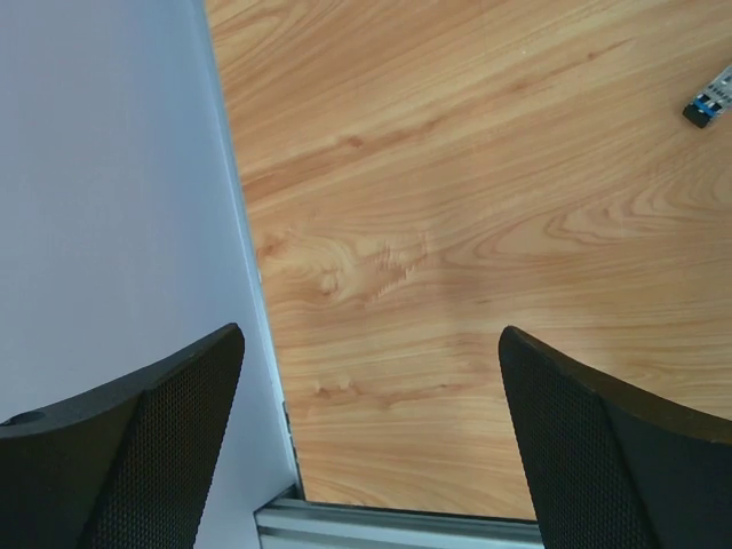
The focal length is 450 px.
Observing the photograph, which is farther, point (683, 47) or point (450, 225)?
point (450, 225)

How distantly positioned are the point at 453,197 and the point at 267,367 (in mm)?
239

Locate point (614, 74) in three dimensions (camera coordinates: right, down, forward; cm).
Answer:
(12.2, -10.3, 22.4)

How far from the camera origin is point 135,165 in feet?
1.137

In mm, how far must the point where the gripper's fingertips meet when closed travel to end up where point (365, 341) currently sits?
168

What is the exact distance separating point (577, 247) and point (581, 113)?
0.070 m

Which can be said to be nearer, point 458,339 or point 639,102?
point 639,102

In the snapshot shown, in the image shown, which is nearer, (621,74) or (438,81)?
(621,74)

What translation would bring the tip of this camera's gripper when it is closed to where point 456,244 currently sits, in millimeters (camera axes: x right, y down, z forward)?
(52, -41, 126)

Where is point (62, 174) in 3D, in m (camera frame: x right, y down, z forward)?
(-0.212, -0.070, 0.300)

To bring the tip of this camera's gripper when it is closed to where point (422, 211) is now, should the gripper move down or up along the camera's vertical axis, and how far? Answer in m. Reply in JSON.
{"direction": "up", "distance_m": 0.063}

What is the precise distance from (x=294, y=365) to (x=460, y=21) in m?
0.264

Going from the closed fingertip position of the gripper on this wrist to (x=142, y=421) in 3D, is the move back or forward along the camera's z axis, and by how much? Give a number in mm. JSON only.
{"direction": "back", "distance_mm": 63}

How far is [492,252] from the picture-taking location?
0.866 ft

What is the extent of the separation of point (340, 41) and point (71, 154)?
0.203m

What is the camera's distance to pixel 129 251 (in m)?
0.330

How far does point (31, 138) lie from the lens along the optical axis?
11.36 inches

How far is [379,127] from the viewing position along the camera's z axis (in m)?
0.295

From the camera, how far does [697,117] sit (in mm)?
203

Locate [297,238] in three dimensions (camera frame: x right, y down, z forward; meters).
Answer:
(-0.057, -0.030, 0.339)

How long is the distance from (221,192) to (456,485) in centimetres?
30.7

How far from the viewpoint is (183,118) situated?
0.392 metres

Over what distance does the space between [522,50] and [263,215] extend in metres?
0.215

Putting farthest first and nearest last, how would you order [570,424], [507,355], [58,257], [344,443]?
[344,443], [58,257], [507,355], [570,424]

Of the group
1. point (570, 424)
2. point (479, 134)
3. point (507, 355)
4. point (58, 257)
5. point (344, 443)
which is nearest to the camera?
point (570, 424)

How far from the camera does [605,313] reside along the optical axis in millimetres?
236

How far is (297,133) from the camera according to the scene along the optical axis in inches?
12.97
